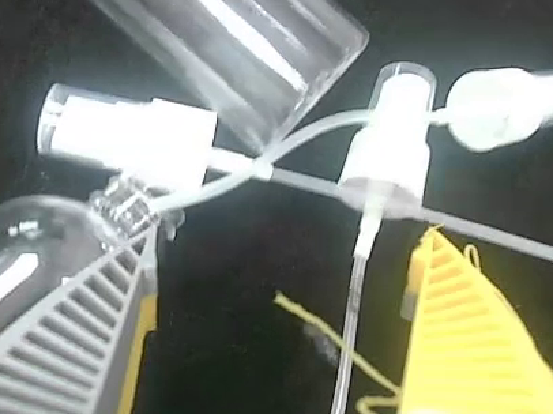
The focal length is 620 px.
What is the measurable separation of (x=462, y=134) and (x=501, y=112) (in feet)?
0.042

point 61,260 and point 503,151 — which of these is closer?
point 61,260

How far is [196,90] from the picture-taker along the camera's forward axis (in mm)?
167

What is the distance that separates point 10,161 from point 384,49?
0.404ft

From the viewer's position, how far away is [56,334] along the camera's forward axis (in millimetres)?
102

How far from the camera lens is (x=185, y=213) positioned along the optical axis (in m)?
0.172

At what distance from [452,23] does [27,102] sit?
0.474 ft

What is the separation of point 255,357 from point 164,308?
2.7 centimetres

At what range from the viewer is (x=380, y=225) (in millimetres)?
187

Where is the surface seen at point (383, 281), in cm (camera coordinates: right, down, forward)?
(3.1, 2.1, 18.4)

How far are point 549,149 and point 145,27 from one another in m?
0.140

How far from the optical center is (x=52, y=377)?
0.095m

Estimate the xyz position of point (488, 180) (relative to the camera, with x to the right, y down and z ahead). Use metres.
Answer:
(0.068, -0.009, 0.204)

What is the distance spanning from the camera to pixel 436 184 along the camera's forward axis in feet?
0.649

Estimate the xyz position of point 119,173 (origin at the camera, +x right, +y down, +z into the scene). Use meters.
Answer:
(-0.041, -0.009, 0.160)

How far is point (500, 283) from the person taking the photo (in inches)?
7.67

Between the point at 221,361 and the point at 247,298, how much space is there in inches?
0.70

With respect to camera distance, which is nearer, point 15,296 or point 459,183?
point 15,296

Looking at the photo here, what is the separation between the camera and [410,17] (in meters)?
0.214

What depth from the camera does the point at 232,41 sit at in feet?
0.519
